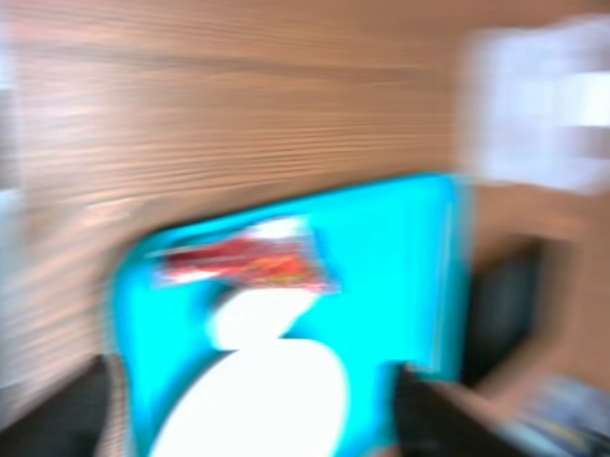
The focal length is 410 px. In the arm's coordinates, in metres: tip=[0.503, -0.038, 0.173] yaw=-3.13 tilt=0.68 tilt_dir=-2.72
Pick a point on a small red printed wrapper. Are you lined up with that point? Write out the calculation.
Small red printed wrapper: pixel (264, 258)
Where the gripper would land if lowered vertically: (64, 234)
Gap right in the image ≈ 0.129 m
Gap up in the image ≈ -0.028 m
Image right, in the arm's axes = (cos(yaw), sin(yaw)) = (cos(-3.13), sin(-3.13)) = (-1.000, -0.012)
Image up, in the arm's axes = (-sin(yaw), cos(yaw)) = (0.012, -1.000)
Move = gap right × image right + gap up × image up = 0.129 × (-1.000, -0.012) + (-0.028) × (0.012, -1.000) = (-0.129, 0.026) m
Target = tip + move = (0.503, -0.038) + (-0.129, 0.026) = (0.374, -0.012) m
Length of the move = √((-0.129)² + 0.026²) = 0.132 m
Lined up (within 0.02 m)? 0.132 ≥ 0.02, so no
